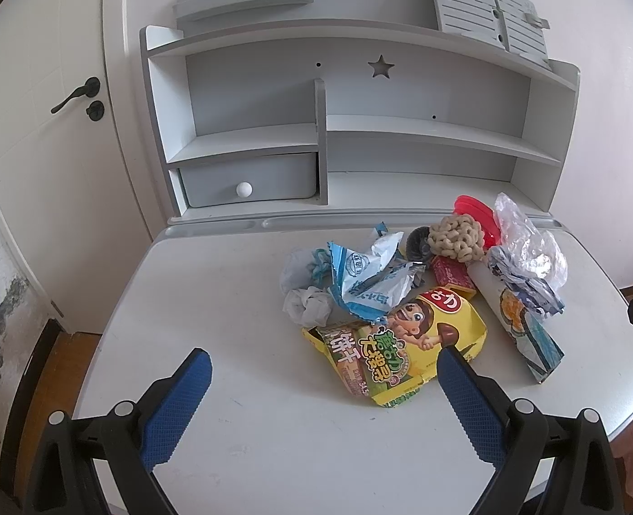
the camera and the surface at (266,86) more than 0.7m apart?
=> nope
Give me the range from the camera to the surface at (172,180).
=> 41.4cm.
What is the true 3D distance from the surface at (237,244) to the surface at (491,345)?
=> My estimate is 34.2cm.
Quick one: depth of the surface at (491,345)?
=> Its depth is about 23.5cm.
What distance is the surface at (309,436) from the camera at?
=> Depth: 18.4cm.
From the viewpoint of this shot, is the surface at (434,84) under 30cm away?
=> nope
